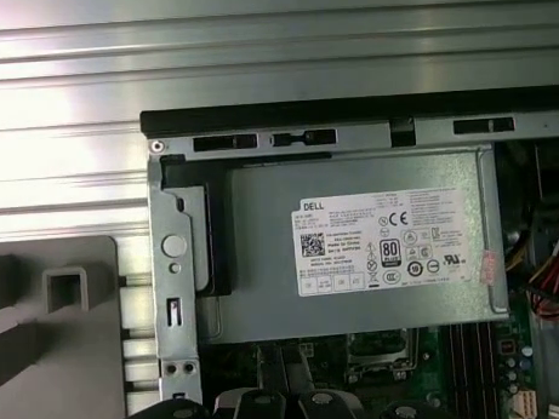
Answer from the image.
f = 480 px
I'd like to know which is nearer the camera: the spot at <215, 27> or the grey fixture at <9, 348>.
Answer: the grey fixture at <9, 348>
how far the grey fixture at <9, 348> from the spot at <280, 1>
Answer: roughly 31.9 centimetres
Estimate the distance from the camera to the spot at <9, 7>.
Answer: roughly 35.5 centimetres
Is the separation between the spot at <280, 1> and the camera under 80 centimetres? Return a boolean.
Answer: true
